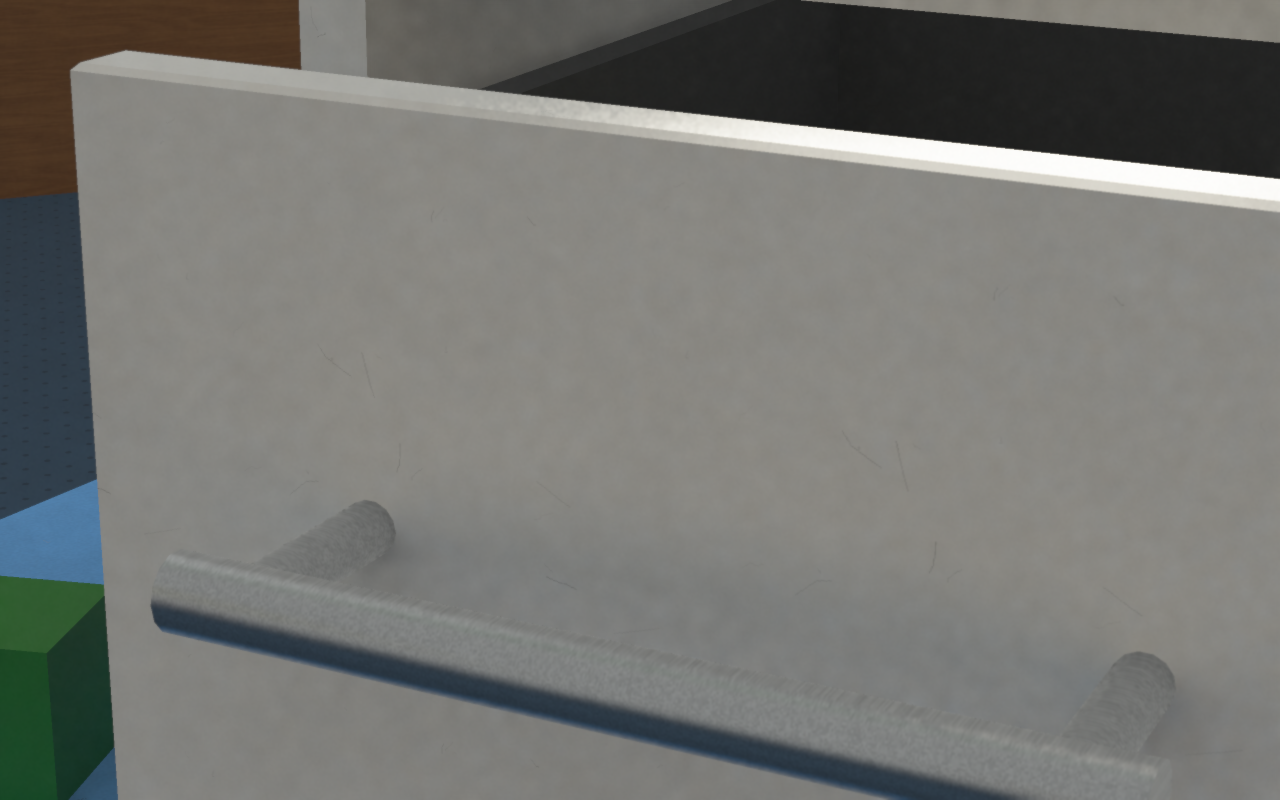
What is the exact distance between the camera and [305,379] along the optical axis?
33.5cm

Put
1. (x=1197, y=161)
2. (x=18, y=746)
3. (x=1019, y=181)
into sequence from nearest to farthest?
(x=1019, y=181) < (x=18, y=746) < (x=1197, y=161)

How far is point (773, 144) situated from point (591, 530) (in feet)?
0.192

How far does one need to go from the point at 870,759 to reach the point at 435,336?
0.288 ft

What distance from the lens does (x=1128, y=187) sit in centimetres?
27.6

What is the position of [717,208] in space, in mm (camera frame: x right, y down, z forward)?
(9, -23, 300)

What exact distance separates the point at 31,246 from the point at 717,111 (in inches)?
118.46

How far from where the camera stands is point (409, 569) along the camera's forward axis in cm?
33.6

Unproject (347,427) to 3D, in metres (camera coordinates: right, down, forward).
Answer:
(-0.039, 0.004, 0.334)

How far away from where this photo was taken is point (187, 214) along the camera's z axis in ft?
1.102

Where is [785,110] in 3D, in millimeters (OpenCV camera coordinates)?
(32, -63, 540)

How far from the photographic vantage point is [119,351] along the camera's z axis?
34.8cm

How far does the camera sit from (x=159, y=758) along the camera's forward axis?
367 millimetres

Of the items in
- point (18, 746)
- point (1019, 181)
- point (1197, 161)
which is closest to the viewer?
point (1019, 181)

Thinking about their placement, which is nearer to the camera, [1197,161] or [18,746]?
[18,746]

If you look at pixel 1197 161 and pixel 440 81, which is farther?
pixel 1197 161

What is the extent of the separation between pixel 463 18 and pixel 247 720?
0.477ft

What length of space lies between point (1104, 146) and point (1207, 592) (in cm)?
27.1

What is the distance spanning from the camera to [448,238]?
31.8 centimetres

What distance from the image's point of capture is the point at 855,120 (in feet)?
1.859

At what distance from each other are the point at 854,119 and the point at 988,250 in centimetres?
28.5

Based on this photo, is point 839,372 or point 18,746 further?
point 18,746

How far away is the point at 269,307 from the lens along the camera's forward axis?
0.334 meters
